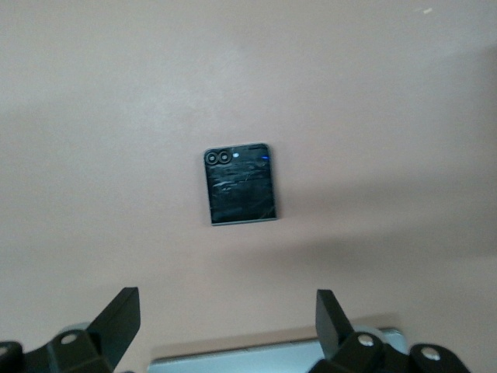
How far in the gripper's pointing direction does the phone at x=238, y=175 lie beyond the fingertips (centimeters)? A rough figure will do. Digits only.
16

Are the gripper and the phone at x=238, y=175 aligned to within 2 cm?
no

